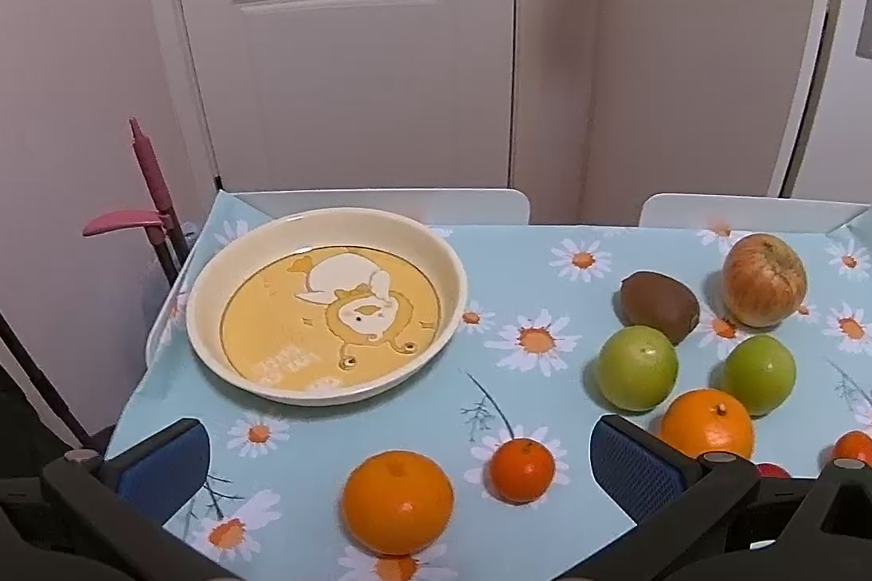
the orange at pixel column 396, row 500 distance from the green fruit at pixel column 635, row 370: 16.4 centimetres
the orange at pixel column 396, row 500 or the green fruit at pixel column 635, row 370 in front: The orange
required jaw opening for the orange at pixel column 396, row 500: 5.7 centimetres
